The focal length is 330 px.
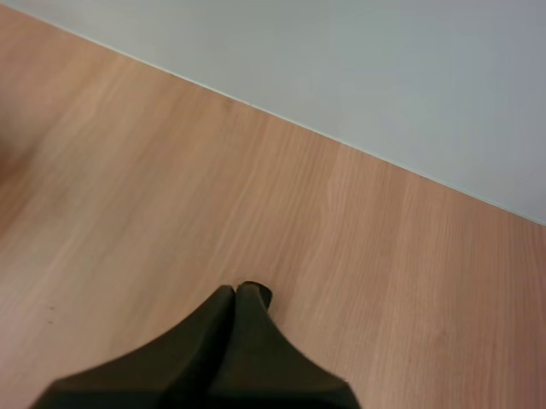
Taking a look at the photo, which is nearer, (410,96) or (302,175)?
(410,96)

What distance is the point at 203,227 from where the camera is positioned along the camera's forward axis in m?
0.302

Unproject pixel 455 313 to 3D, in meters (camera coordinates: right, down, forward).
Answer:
(0.174, 0.102, 0.315)

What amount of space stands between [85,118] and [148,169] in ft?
0.275

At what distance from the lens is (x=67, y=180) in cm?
29.5

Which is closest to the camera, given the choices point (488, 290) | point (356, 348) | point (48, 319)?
point (48, 319)

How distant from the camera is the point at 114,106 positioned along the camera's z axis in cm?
33.4

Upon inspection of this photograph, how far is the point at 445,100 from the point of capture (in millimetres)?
279

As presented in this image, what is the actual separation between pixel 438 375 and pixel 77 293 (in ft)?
1.027

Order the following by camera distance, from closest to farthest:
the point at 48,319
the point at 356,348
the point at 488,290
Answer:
the point at 48,319 < the point at 356,348 < the point at 488,290

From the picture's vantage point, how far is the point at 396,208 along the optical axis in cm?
35.1

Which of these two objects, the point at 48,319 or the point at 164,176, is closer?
the point at 48,319

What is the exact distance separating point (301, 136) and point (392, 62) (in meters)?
0.125

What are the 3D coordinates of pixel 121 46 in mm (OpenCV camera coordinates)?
(-166, -175, 354)

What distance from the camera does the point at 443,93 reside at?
0.899 ft

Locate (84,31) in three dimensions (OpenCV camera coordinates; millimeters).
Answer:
(-206, -191, 354)

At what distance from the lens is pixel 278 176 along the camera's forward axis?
338 mm

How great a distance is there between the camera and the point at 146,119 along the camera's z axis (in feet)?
1.099

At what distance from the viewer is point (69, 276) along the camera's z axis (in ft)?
0.864

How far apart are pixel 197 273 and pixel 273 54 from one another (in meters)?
0.206

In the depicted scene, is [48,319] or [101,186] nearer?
[48,319]

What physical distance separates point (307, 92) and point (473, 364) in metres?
0.298

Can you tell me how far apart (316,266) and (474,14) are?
0.224 meters
